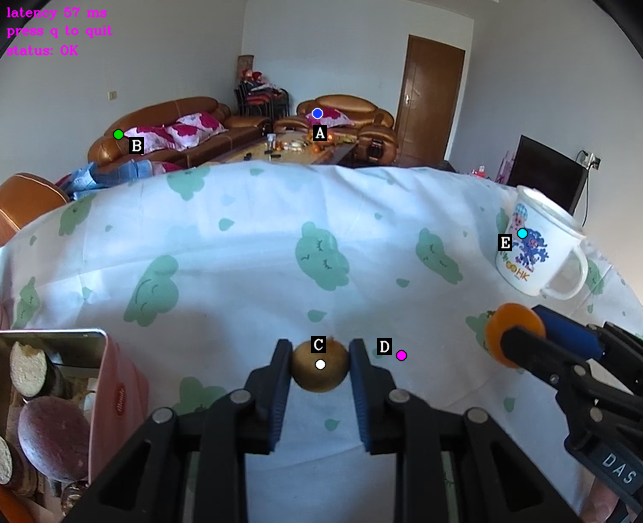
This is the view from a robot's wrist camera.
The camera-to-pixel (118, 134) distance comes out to 155.3 centimeters.
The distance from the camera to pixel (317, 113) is 298.7 centimeters.
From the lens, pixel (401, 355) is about 15.9 centimeters away.
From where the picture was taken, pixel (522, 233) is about 20.8 centimeters away.
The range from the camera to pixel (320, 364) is 10.1 centimeters.
